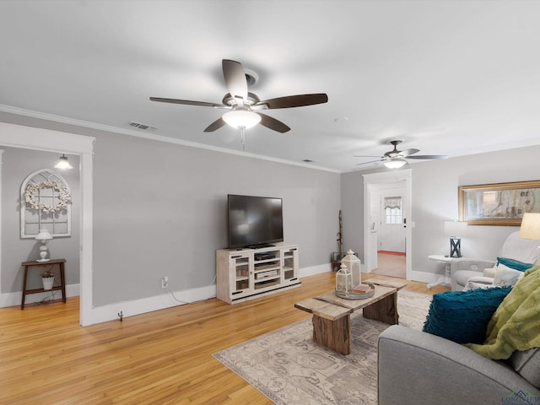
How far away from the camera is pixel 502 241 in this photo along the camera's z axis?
4488 mm

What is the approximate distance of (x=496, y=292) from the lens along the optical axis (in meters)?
1.40

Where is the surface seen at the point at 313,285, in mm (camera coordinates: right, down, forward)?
(821, 1570, 5113)

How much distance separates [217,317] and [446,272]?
4108mm

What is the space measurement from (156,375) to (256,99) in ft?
8.32

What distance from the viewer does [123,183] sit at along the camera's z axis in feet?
11.8

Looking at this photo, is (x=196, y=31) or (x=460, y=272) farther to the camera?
(x=460, y=272)

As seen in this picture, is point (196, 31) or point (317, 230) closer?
point (196, 31)

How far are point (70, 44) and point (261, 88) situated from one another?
1405 millimetres

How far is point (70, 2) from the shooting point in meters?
1.47

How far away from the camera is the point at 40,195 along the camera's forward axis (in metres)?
4.48

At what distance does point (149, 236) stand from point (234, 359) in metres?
2.12

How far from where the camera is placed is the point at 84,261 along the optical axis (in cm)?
329

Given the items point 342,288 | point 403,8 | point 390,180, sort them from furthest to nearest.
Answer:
point 390,180 > point 342,288 > point 403,8

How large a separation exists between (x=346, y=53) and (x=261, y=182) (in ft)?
11.2

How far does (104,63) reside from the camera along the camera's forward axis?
2047mm

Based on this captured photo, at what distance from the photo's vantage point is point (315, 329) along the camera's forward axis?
283 cm

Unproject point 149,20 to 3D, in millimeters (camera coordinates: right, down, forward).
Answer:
(-712, -1076, 1602)

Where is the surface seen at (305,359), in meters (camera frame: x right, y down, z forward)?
(0.33, 1.46, 2.50)

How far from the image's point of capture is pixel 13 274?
4172mm

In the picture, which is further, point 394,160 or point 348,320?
point 394,160

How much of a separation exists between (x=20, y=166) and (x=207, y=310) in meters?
3.76

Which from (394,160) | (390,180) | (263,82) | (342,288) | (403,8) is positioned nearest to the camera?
(403,8)
